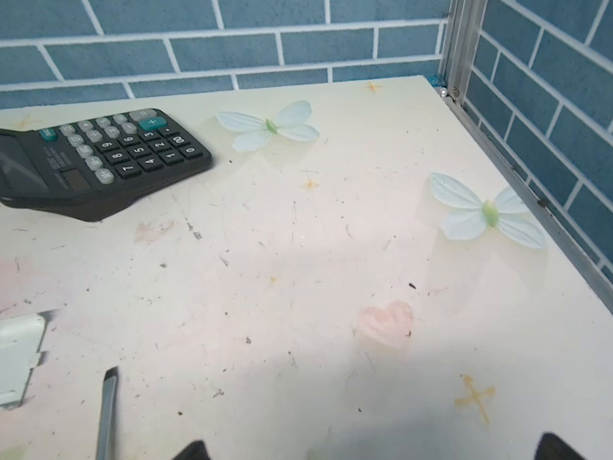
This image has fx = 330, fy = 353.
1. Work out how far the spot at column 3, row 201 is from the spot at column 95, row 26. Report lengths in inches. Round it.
roughly 10 in
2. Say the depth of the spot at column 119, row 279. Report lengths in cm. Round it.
Its depth is about 26 cm.
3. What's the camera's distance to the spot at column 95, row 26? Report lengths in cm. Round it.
The spot at column 95, row 26 sits about 43 cm away.
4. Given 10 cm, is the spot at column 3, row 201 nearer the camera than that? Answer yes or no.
no
